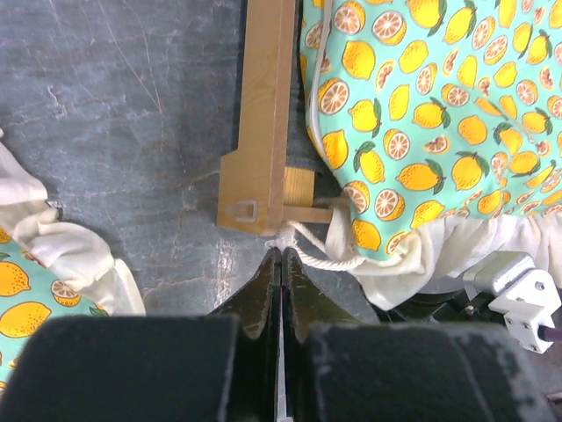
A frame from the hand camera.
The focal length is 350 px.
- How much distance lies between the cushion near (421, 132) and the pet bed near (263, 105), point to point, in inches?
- 4.2 in
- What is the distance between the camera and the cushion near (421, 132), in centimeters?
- 22.7 cm
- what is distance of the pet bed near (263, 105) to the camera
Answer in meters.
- 0.223 m
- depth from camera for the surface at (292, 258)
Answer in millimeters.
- 131 mm
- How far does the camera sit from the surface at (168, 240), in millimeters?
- 283 mm
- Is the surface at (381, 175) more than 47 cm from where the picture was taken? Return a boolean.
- false
